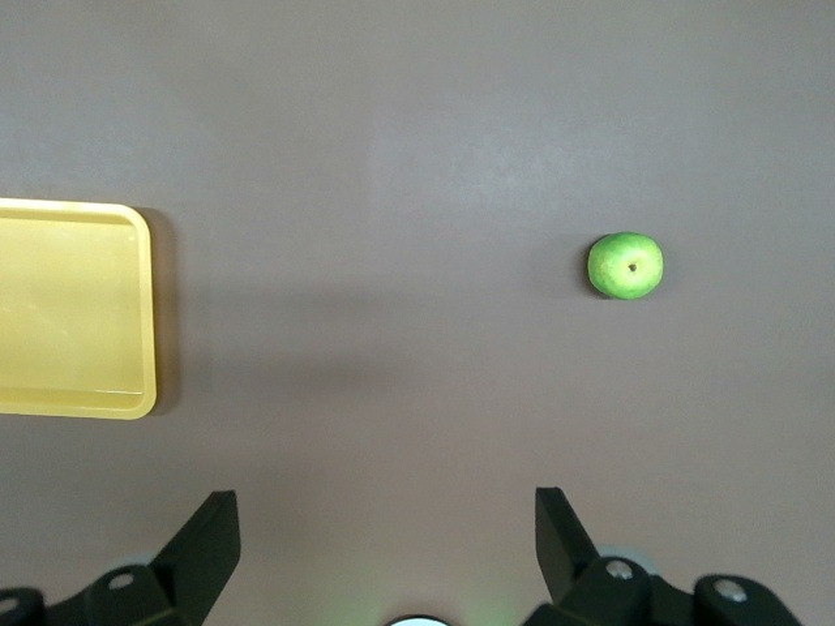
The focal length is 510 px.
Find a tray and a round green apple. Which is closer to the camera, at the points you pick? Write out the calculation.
Tray: pixel (76, 307), depth ≈ 62.7 cm
Round green apple: pixel (624, 261), depth ≈ 55.0 cm
Compare the depths: 55.0 < 62.7
Answer: round green apple
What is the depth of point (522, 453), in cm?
65.8
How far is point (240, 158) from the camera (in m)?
0.60
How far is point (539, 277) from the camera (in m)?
0.62
